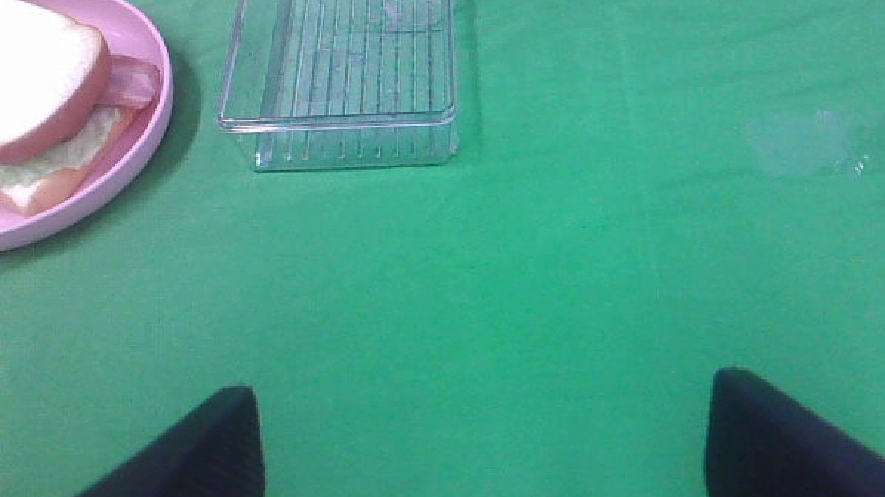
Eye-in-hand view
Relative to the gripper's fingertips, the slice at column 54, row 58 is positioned 9.1 inches to the left, 0.7 inches up and 13.2 inches forward.
